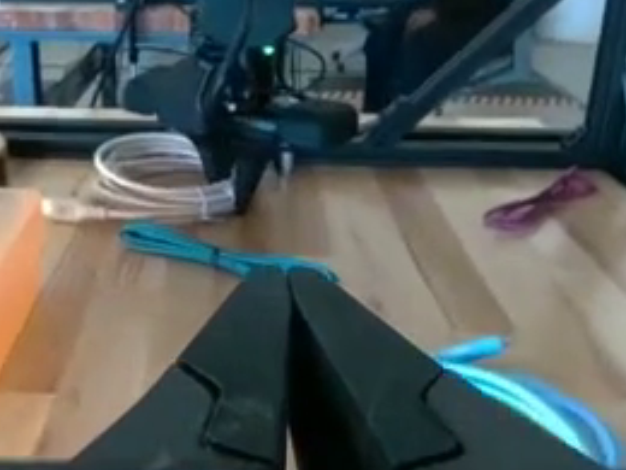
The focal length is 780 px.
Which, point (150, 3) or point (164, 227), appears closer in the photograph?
point (164, 227)

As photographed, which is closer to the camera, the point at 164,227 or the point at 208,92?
the point at 208,92

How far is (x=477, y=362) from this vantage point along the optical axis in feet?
1.533

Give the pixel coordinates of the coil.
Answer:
[162,177]

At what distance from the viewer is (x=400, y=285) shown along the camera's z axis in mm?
552

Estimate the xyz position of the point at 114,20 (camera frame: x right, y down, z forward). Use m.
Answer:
(-0.478, -0.515, 1.804)

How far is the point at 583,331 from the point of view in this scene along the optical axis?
510mm

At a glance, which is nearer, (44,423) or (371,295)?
(44,423)

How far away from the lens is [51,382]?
0.418m

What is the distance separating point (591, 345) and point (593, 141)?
0.360 metres

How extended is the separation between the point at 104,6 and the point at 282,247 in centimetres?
145.7

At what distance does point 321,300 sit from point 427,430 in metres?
0.031

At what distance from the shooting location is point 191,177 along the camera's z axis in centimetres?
71.6

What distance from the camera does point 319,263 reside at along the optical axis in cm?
57.5

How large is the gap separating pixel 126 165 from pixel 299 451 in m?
0.634

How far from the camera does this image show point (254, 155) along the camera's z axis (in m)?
0.633

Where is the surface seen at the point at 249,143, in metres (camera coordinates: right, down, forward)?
(-0.051, -0.072, 0.606)

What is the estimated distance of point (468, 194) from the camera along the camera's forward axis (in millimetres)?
731
